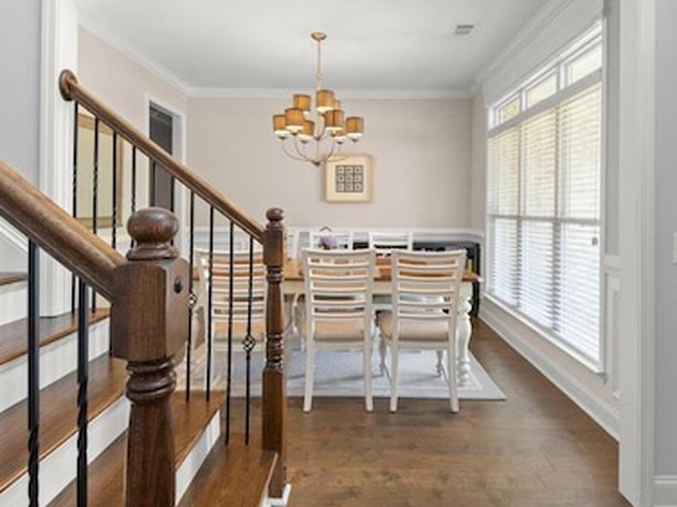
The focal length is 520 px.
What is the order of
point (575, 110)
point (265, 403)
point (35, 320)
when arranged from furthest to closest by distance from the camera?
1. point (575, 110)
2. point (265, 403)
3. point (35, 320)

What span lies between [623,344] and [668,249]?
445 millimetres

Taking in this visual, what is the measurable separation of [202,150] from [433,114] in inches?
114

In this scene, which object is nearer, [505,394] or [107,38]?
[505,394]

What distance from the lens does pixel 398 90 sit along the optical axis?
20.5 ft

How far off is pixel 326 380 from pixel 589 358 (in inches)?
68.2

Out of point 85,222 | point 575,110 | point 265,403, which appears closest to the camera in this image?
point 265,403

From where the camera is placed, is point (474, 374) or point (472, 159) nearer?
point (474, 374)

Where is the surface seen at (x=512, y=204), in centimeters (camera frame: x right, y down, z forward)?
(165, -48, 488)

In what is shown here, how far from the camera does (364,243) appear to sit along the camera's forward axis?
5806 millimetres

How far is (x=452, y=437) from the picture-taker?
289 centimetres

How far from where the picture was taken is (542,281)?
163 inches

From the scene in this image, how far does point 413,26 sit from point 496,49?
1006 mm

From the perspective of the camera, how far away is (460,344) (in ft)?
11.6

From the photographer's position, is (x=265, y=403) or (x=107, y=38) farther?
(x=107, y=38)

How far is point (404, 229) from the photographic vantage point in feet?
21.3

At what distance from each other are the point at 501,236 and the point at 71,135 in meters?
4.10

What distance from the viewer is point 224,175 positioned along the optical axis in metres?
6.50

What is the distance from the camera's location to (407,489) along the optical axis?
2390 mm

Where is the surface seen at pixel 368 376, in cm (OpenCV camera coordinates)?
(19, 74, 325)

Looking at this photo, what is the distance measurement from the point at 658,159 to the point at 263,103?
506 centimetres

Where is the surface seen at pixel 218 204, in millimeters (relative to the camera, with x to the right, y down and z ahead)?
(-492, -211, 2173)

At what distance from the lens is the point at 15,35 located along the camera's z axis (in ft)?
7.03
